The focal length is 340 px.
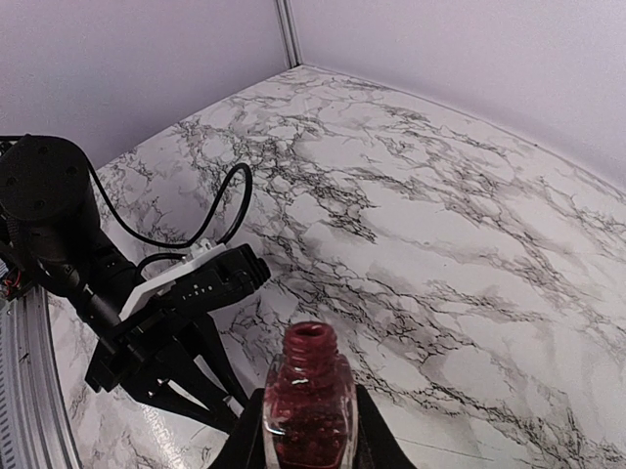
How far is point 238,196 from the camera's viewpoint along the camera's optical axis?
0.45 metres

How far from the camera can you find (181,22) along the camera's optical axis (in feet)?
2.05

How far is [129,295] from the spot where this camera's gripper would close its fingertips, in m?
0.16

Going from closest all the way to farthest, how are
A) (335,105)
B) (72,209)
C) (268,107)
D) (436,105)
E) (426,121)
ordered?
1. (72,209)
2. (426,121)
3. (436,105)
4. (335,105)
5. (268,107)

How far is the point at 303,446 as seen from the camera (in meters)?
0.06

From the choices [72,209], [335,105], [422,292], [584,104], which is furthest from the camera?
[335,105]

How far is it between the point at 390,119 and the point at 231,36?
0.47 meters

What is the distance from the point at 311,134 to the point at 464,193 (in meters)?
0.27

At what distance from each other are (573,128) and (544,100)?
64mm

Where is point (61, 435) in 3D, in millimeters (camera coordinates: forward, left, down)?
(243, 254, 213)

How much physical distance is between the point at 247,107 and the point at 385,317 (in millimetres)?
532

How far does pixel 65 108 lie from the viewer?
21.80 inches

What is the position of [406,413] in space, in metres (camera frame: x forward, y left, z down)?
(0.229, -0.079, 0.142)

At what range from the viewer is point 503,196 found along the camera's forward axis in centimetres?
36.9

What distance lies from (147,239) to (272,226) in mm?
174

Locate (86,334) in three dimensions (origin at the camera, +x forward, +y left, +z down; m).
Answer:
(0.329, 0.257, 0.122)

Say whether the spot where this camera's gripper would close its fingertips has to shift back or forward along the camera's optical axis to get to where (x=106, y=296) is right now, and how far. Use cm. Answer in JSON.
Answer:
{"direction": "forward", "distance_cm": 10.2}

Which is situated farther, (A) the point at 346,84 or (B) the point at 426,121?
(A) the point at 346,84

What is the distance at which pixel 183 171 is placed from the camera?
1.747 feet

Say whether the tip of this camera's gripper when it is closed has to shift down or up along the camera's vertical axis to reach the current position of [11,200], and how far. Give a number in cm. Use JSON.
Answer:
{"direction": "up", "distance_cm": 6.8}

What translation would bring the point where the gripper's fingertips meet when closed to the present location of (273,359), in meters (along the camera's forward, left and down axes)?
(0.183, 0.028, 0.058)

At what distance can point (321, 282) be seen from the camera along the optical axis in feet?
1.09

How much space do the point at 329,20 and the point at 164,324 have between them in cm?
74.0

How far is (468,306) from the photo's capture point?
0.28 m

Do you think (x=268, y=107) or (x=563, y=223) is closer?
(x=563, y=223)

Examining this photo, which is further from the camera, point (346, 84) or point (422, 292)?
point (346, 84)

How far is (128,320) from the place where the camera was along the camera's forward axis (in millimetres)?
182
